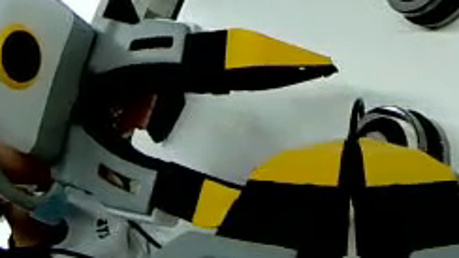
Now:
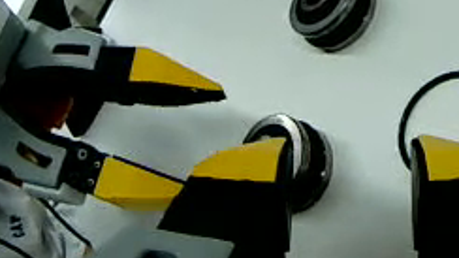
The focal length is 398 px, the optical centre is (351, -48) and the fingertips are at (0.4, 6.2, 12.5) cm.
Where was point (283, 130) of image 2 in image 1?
[390, 124]
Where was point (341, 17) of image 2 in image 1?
out of view
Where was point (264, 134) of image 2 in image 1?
[372, 128]
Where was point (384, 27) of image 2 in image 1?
out of view
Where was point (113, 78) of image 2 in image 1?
[204, 69]
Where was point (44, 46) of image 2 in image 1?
[118, 45]
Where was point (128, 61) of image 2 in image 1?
[221, 46]
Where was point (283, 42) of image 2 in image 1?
[382, 22]
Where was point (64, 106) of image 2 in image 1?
[147, 104]
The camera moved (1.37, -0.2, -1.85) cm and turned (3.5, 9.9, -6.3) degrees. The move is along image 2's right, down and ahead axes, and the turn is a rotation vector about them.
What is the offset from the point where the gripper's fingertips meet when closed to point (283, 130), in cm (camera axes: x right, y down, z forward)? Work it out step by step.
In image 1: (390, 124)
Lens distortion: too large to triangulate
Depth by eye ≈ 15.2 cm
Right of the camera ≈ -2.8 cm
Down from the camera ≈ 7.4 cm
From the fingertips = (right, down, depth) − fingertips = (-2.8, 7.4, 15.2) − (0.4, 6.2, 12.5) = (-3.2, 1.2, 2.7) cm
Would the fingertips close on that exact spot? no
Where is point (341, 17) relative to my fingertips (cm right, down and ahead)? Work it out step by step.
In image 1: out of view, so can't triangulate
Depth by eye ≈ 17.9 cm
Right of the camera = (x − centre x) × depth / focal length = (341 − 351) × 17.9 / 398 = -0.4 cm
Down from the camera = (y − centre y) × depth / focal length = (17 − (-48)) × 17.9 / 398 = 2.9 cm
From the fingertips = (right, down, depth) − fingertips = (-0.4, 2.9, 17.9) − (0.4, 6.2, 12.5) = (-0.8, -3.3, 5.4) cm
Would the fingertips close on that exact spot? no
